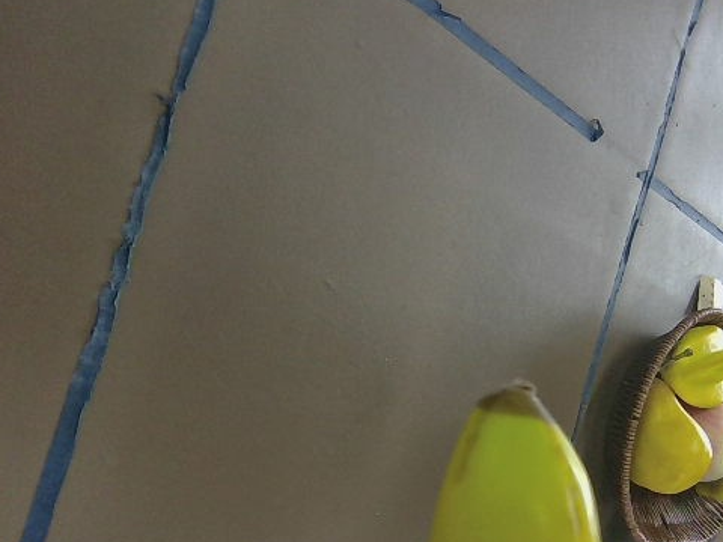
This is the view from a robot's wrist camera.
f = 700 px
**Question:** 80 millimetres wide hole, the plump yellow pear-shaped fruit at [674, 449] pass or not
A) Yes
B) No
**Answer:** A) Yes

**Question:** If you stretched a string from the oval dark-brown woven wicker basket at [684, 520] straight to the plump yellow pear-shaped fruit at [674, 449], how long would it be?
A) 152 millimetres
B) 264 millimetres
C) 51 millimetres
D) 88 millimetres
**Answer:** A) 152 millimetres

**Question:** Which one is farther, camera-wise: the oval dark-brown woven wicker basket or the plump yellow pear-shaped fruit at [674, 449]?
A) the oval dark-brown woven wicker basket
B) the plump yellow pear-shaped fruit
**Answer:** A) the oval dark-brown woven wicker basket

